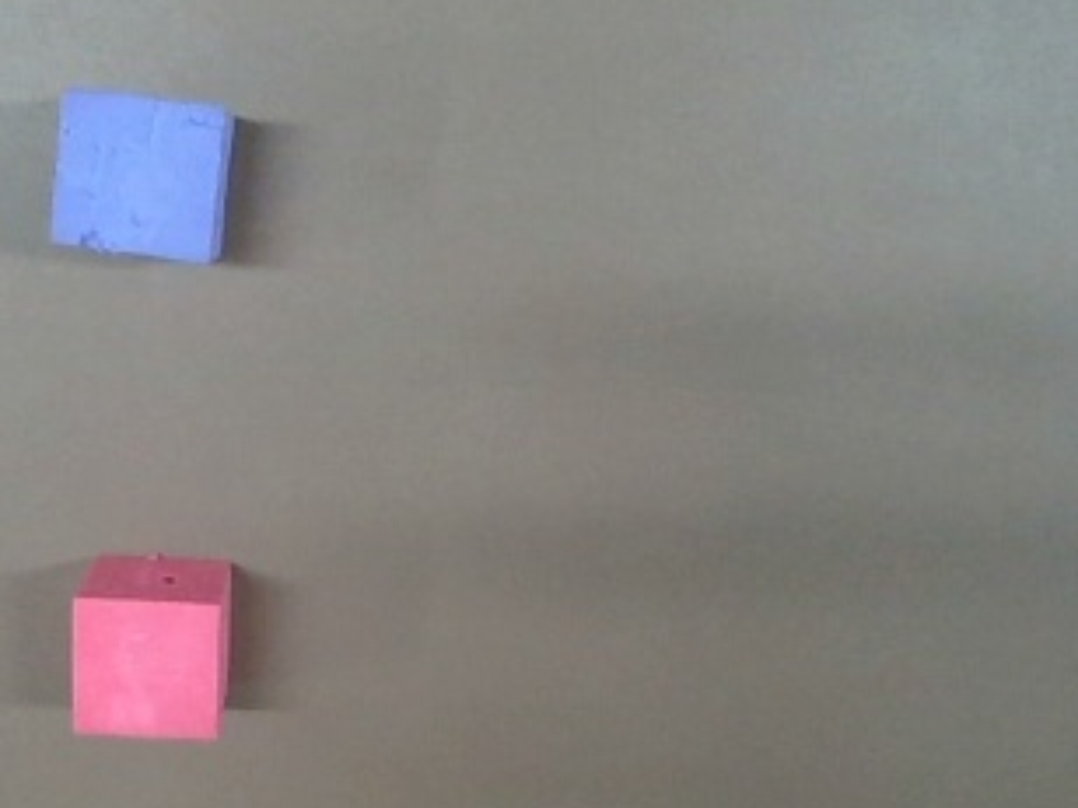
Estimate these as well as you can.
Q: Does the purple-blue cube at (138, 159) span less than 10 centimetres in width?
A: Yep
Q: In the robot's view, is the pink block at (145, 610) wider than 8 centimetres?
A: Nope
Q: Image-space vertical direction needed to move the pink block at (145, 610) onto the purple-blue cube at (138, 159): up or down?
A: Up
